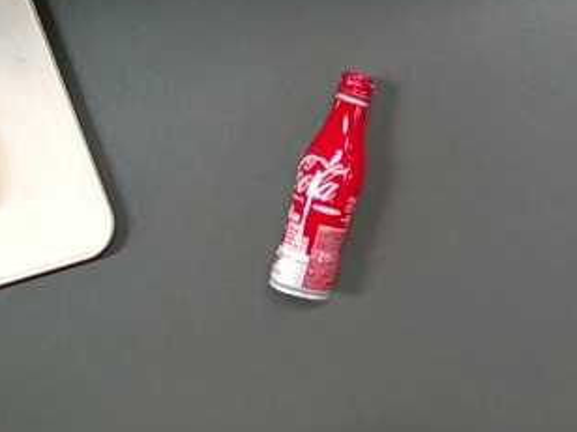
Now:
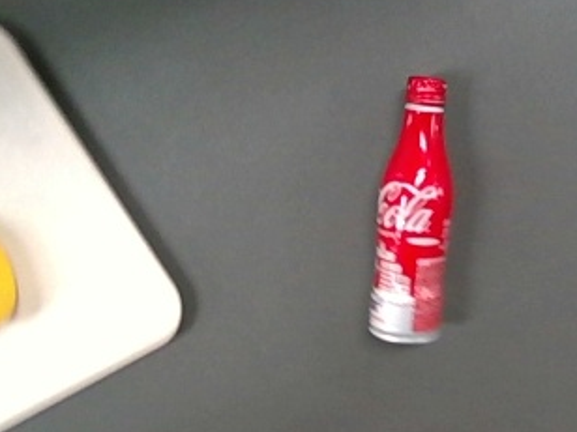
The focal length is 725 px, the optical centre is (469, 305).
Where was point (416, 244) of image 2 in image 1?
[320, 211]
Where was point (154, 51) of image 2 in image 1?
[139, 9]
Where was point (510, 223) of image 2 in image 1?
[410, 215]
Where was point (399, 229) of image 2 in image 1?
[309, 196]
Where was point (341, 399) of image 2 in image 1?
[234, 342]
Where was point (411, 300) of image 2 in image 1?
[306, 258]
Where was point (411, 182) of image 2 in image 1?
[326, 157]
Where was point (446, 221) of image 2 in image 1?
[352, 199]
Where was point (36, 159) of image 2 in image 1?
[18, 79]
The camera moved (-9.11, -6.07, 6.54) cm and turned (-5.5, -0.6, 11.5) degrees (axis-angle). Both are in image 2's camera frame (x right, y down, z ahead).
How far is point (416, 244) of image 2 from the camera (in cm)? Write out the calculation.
In image 1: (320, 211)
Lens distortion: small
With the camera's turn undone = (320, 211) rotated by (5.5, 0.6, -11.5) degrees = (303, 171)
Shift in x = 303 - 416 = -113 px
Pixels from centre = 303 - 469 = -166 px
Depth = (focal length × move right - pixels from centre × move ahead) / shift = (725 × (-9.11) - (-166) × 6.54) / (-113) = (-6604.75 - (-1085.64)) / (-113) = -5519.11 / (-113) = 48.8 cm
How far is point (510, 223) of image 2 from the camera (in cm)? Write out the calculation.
In image 1: (410, 215)
Lens distortion: small
With the camera's turn undone = (410, 215) rotated by (5.5, 0.6, -11.5) degrees = (393, 157)
Shift in x = 393 - 510 = -117 px
Pixels from centre = 393 - 469 = -76 px
Depth = (focal length × move right - pixels from centre × move ahead) / shift = (725 × (-9.11) - (-76) × 6.54) / (-117) = (-6604.75 - (-497.04)) / (-117) = -6107.71 / (-117) = 52.2 cm
